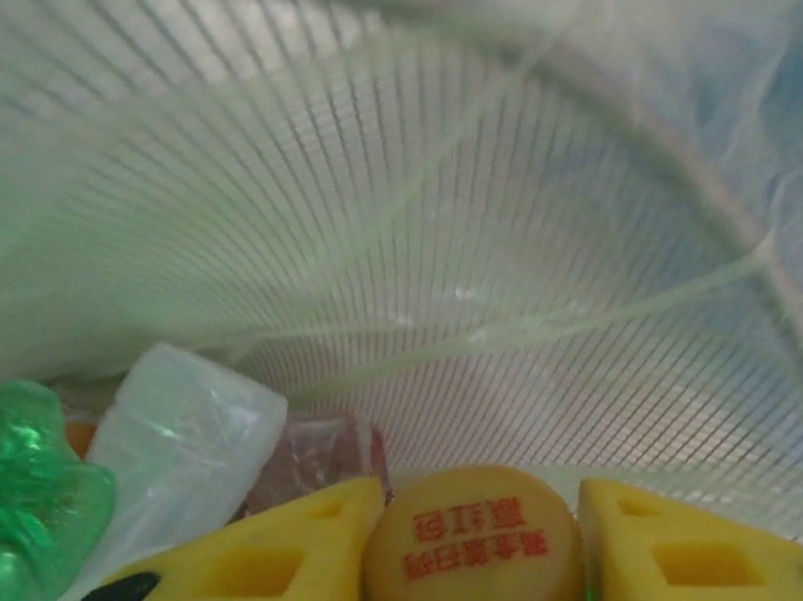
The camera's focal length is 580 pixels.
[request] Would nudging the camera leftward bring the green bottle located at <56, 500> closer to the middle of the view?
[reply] yes
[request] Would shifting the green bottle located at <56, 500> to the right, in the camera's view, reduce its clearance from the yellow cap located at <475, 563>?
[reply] yes
